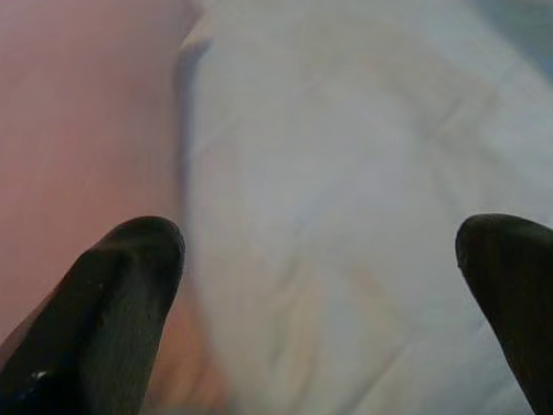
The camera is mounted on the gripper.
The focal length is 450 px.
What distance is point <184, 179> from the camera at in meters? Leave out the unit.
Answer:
0.350
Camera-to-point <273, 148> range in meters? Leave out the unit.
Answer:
0.361
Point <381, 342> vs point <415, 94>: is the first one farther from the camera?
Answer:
no
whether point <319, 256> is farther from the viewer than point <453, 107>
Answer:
no
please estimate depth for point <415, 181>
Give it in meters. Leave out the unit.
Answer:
0.323
